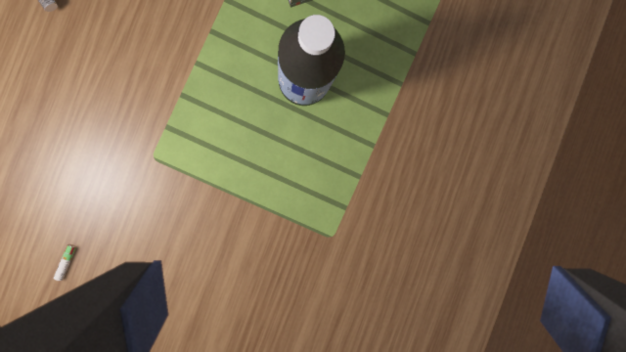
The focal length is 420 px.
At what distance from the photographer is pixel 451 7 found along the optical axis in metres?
0.555

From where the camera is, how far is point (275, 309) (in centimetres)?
54.0

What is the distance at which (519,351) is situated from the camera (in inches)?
53.48

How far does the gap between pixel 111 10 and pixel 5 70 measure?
0.485 feet

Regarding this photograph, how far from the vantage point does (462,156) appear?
55.8cm

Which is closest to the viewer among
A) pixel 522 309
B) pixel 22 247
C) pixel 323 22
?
pixel 323 22

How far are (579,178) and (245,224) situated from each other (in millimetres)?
1270

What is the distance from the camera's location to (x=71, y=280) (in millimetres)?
520

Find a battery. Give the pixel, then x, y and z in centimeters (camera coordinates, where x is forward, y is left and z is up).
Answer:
[65, 262], at (50.9, 30.1, -10.5)

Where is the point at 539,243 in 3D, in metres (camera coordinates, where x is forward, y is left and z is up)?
(1.360, -0.734, -0.220)

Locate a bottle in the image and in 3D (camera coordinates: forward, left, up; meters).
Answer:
[309,60], at (0.381, 0.003, 0.105)

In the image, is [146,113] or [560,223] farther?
[560,223]

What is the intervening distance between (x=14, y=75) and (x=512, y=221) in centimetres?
66.1

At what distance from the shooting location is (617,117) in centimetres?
137.8

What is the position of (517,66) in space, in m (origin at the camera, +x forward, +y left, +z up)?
(0.563, -0.275, 0.148)

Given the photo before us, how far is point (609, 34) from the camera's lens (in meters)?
1.373

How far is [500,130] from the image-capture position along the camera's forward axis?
0.562 meters

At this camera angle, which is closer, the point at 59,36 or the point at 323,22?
the point at 323,22

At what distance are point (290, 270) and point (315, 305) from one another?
0.057 m
